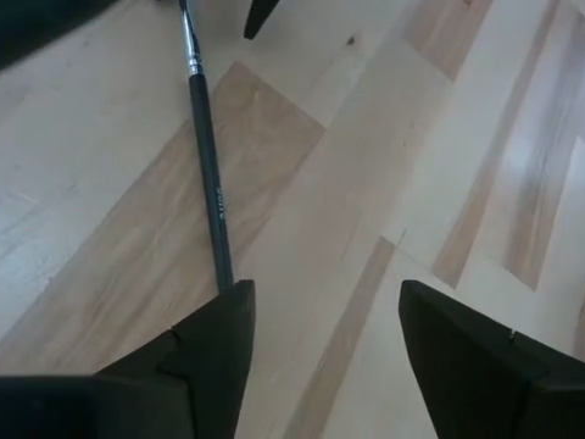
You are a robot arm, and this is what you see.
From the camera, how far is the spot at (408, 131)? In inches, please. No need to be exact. 7 inches
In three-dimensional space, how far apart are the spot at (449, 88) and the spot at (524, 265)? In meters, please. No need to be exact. 0.10 meters
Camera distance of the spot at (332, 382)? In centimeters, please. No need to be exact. 14 centimeters
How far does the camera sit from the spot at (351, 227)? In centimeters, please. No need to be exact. 16 centimeters
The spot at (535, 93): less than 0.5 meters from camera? Yes
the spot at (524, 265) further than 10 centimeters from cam Yes
